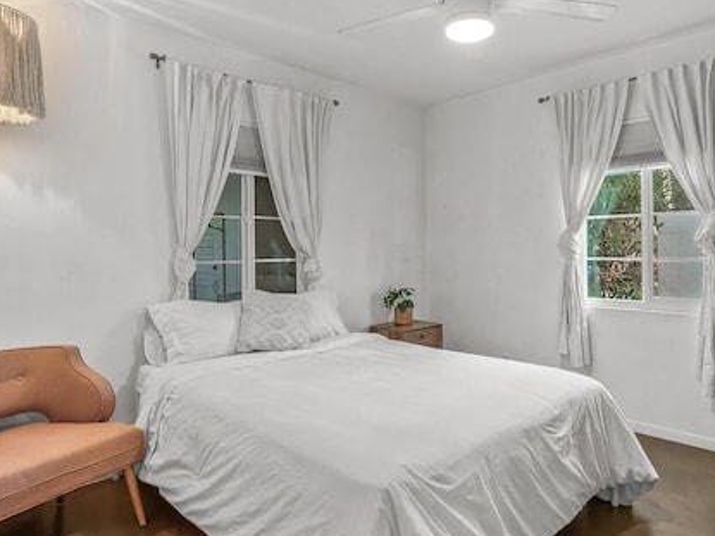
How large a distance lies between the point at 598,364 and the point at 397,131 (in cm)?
264

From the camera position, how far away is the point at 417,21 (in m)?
2.96

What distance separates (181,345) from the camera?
298cm

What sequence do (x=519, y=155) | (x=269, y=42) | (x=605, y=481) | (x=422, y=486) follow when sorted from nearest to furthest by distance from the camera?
(x=422, y=486) → (x=605, y=481) → (x=269, y=42) → (x=519, y=155)

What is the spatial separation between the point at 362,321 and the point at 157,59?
98.1 inches

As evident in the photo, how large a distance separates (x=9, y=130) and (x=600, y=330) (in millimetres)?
3921

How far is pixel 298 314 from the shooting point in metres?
3.35

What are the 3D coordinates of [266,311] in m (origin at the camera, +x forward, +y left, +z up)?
(3.27, 0.57, -0.27)

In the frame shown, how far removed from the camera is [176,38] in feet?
10.7

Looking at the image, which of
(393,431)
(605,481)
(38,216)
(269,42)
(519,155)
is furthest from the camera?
(519,155)

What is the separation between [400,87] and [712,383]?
322cm

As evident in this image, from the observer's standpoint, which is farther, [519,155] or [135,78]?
[519,155]

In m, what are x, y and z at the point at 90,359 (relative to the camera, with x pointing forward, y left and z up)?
(3.02, 1.49, -0.51)

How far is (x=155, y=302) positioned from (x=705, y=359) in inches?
137

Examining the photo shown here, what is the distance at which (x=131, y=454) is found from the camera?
2453mm

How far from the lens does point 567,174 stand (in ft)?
12.0

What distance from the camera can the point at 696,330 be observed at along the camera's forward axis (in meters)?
3.12

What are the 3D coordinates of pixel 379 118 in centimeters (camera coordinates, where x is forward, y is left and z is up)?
(442, -22, 136)

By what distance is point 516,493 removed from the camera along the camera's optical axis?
1849 mm

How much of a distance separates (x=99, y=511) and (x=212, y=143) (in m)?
2.17

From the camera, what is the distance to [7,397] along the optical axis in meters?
2.56

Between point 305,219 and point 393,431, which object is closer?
point 393,431
